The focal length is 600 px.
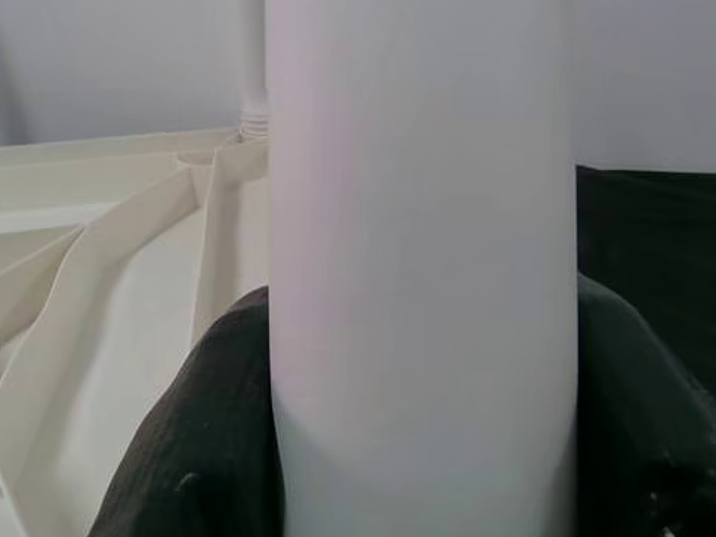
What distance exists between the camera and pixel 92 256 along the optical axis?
13.03 inches

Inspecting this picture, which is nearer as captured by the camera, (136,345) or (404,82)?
(404,82)

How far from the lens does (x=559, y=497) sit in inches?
2.46

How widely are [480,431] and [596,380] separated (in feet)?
0.046

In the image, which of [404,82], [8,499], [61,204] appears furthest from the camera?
[61,204]

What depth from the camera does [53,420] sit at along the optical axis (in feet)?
0.759

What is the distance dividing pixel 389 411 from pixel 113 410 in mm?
209

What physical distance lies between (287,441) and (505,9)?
0.159 feet

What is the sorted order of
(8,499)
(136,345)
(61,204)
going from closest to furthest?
(8,499), (136,345), (61,204)

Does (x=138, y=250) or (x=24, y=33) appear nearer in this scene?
(x=138, y=250)

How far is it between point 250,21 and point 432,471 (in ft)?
1.415

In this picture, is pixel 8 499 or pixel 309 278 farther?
pixel 8 499

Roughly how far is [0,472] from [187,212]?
22.3 cm

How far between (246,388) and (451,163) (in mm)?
31

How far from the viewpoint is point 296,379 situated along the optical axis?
0.202ft

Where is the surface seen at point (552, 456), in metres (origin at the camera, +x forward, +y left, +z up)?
(0.062, -0.020, -0.019)

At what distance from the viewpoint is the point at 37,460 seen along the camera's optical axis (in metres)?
0.213

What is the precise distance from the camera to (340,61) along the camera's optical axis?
0.056 m

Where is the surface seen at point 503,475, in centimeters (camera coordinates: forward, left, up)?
(5.9, -1.4, -2.0)

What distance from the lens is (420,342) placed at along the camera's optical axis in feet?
0.187

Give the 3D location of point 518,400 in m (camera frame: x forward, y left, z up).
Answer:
(0.059, -0.016, -0.013)

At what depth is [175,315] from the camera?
29.5 centimetres

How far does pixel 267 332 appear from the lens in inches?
2.72
